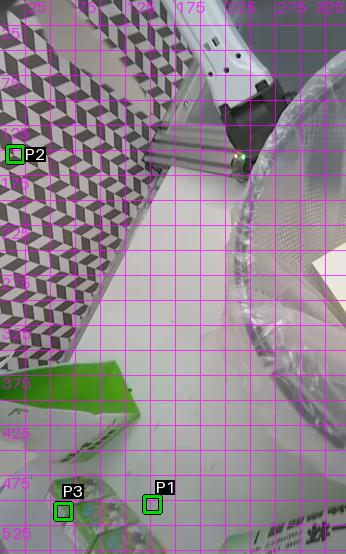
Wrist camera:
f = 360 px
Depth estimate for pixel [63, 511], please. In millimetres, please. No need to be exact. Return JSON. {"value_mm": 459}
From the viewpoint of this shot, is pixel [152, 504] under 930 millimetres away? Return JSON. {"value": true}
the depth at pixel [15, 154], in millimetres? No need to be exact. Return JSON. {"value_mm": 551}
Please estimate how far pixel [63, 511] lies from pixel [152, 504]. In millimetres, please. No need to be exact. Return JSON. {"value_mm": 104}
